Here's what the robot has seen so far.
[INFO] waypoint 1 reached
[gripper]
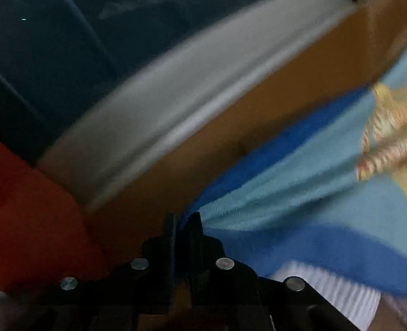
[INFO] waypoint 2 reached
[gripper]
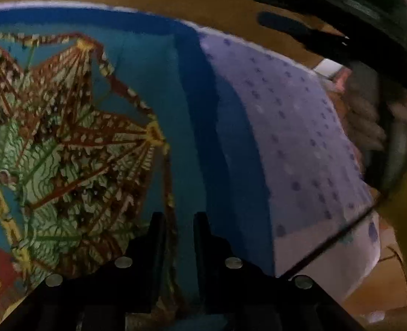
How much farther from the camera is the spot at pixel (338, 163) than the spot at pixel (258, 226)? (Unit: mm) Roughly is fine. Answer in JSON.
{"answer_mm": 128}
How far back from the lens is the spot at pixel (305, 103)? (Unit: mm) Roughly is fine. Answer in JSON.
{"answer_mm": 330}
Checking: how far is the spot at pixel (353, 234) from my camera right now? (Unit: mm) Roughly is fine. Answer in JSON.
{"answer_mm": 254}
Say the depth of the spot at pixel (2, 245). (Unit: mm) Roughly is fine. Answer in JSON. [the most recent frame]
{"answer_mm": 84}
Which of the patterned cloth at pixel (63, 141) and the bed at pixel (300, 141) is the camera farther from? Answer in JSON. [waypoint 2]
{"answer": "bed"}
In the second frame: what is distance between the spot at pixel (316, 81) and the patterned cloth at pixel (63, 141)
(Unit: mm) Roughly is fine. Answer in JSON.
{"answer_mm": 484}
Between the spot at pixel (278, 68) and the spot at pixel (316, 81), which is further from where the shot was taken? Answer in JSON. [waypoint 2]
{"answer": "spot at pixel (316, 81)"}
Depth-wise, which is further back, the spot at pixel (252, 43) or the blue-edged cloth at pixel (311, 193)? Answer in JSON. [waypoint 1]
{"answer": "spot at pixel (252, 43)"}
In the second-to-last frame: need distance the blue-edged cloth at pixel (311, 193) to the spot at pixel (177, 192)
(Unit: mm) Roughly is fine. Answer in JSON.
{"answer_mm": 102}
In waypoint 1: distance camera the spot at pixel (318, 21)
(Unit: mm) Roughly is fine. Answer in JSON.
{"answer_mm": 237}
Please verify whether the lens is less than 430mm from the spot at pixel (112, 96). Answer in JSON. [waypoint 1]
{"answer": true}
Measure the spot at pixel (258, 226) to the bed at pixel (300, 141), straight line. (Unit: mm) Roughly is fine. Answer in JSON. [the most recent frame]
{"answer_mm": 142}
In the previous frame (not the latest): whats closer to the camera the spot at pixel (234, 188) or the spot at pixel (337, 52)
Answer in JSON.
{"answer": "spot at pixel (234, 188)"}
